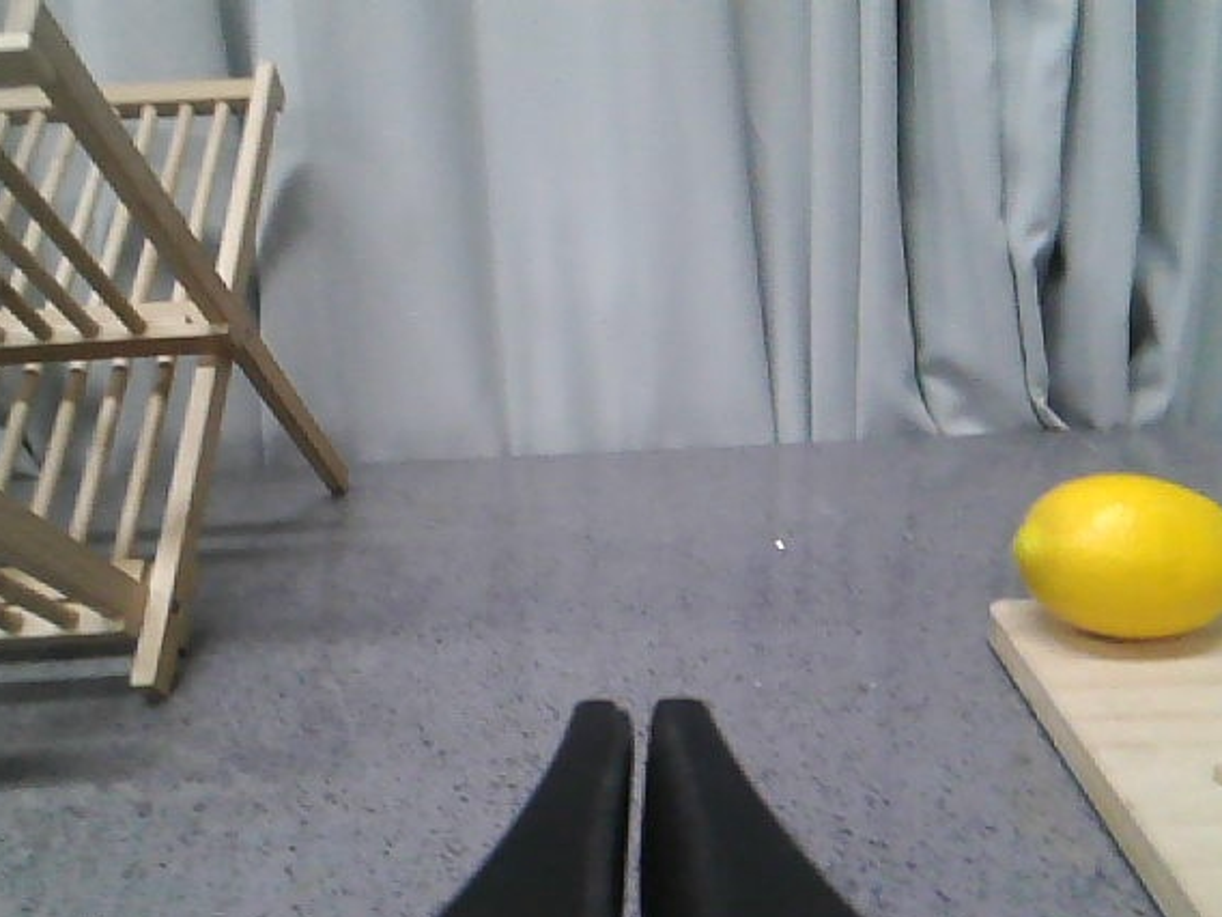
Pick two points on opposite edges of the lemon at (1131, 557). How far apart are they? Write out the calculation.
Physical size: about 6.2 cm
Endpoints: (1131, 474), (1131, 640)
Apparent size = 640 - 474 = 166 px
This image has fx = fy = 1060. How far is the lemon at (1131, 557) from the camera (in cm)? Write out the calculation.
Distance = focal length * physical size / apparent size = 1060 * 6.2 / 166 = 39.6 cm
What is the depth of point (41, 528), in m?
0.383
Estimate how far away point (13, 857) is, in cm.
35.7
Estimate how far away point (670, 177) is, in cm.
71.4
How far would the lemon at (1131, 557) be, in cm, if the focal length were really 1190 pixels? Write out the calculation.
Distance = focal length * physical size / apparent size = 1190 * 6.2 / 166 = 44.4 cm
